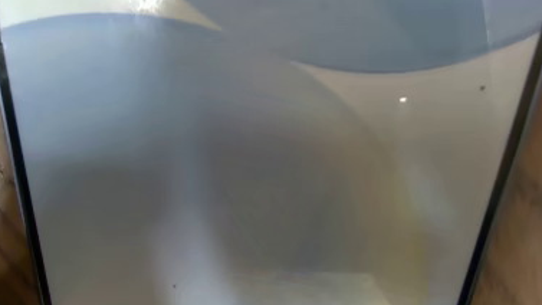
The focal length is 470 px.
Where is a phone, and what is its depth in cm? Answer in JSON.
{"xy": [271, 59], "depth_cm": 6.9}
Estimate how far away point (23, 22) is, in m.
0.068
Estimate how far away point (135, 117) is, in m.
0.073
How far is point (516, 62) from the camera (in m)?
0.070
